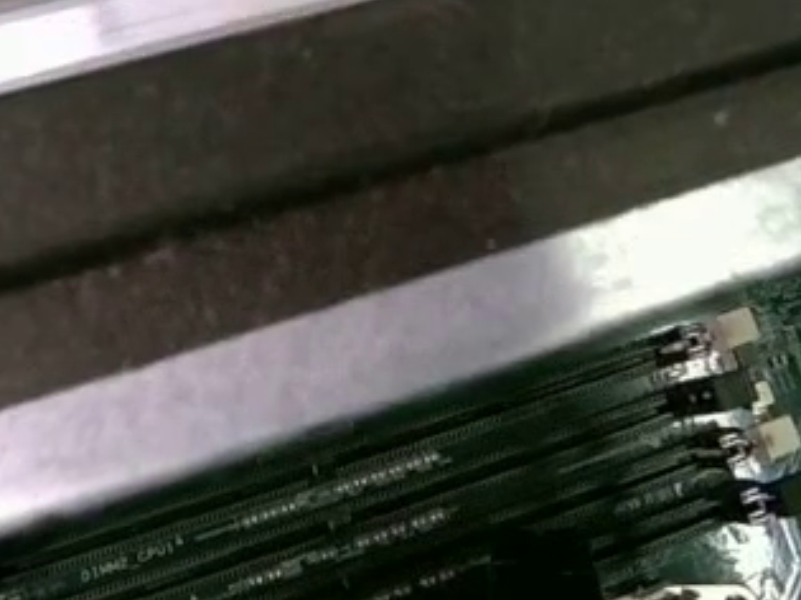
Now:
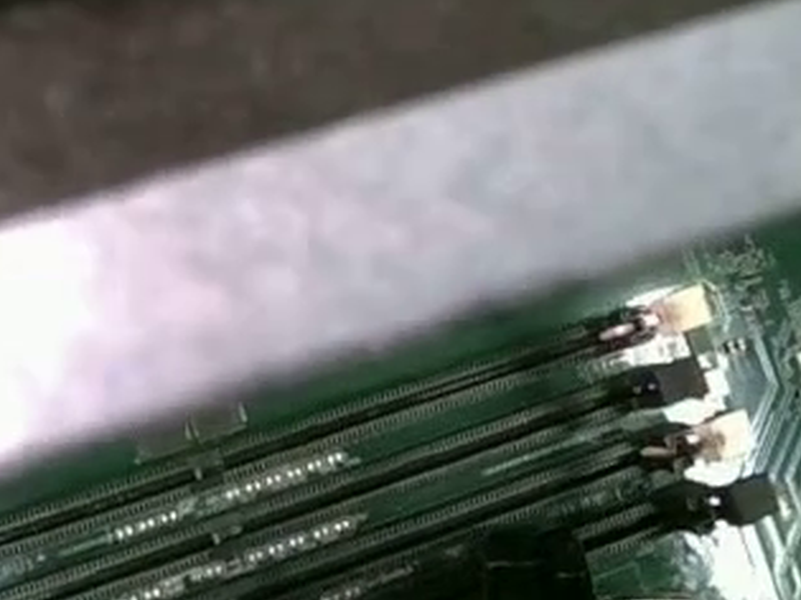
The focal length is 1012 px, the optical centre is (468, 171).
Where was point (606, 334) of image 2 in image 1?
[666, 349]
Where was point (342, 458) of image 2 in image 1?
[436, 458]
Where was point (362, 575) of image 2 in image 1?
[454, 561]
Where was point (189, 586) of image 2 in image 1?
[306, 567]
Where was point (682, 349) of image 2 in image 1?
[730, 363]
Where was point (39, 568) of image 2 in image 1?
[178, 551]
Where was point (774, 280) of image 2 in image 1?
out of view
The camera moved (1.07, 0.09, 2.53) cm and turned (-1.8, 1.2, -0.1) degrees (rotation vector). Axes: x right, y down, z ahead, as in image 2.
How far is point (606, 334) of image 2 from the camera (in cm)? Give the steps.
Match in image 1: (666, 349)
Lens distortion: small
With the camera's turn undone = (666, 349) rotated by (1.8, -1.2, 0.1) degrees = (643, 316)
Shift in x = 643 - 606 = 37 px
Pixels from centre = 643 - 468 = 175 px
Depth = (focal length * move right - pixels from centre * move ahead) / shift = (1012 * 1.07 - 175 * 2.53) / 37 = (1082.84 - 442.75) / 37 = 640.09 / 37 = 17.3 cm
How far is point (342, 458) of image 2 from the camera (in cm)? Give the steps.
Match in image 1: (436, 458)
Lens distortion: small
With the camera's turn undone = (436, 458) rotated by (1.8, -1.2, 0.1) degrees = (415, 424)
Shift in x = 415 - 342 = 73 px
Pixels from centre = 415 - 468 = -53 px
Depth = (focal length * move right - pixels from centre * move ahead) / shift = (1012 * 1.07 - (-53) * 2.53) / 73 = (1082.84 - (-134.09)) / 73 = 1216.93 / 73 = 16.7 cm
